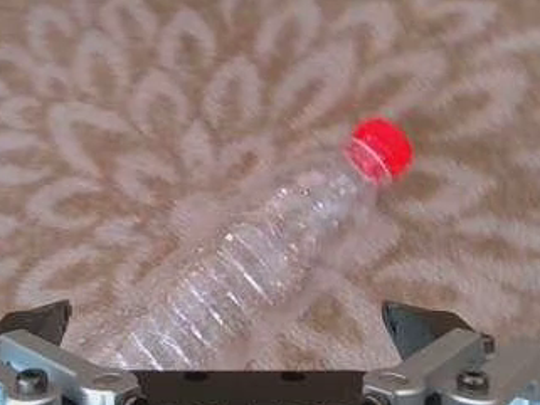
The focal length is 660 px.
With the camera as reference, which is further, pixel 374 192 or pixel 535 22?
pixel 535 22

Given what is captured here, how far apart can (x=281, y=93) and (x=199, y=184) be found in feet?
0.25

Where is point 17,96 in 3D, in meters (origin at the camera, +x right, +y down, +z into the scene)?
(-0.173, -0.072, 0.431)

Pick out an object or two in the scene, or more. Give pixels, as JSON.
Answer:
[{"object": "clear plastic bottle", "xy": [246, 261]}]

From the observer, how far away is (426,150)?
0.37 metres

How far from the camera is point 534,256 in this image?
337mm

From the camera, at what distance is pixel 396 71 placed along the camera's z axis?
0.39m

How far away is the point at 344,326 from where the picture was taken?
0.34m

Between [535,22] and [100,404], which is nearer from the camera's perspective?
[100,404]

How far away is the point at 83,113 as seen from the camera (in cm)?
41.7

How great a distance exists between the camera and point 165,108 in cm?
40.8

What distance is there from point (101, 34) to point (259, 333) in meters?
0.24

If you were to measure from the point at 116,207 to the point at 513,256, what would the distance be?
0.21 m

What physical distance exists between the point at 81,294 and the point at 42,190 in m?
0.08

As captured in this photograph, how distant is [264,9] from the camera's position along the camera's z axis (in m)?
0.43

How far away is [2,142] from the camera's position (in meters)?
0.42

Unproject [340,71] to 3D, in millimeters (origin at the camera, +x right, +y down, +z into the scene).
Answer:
(42, -79, 398)

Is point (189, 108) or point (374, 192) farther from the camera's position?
point (189, 108)
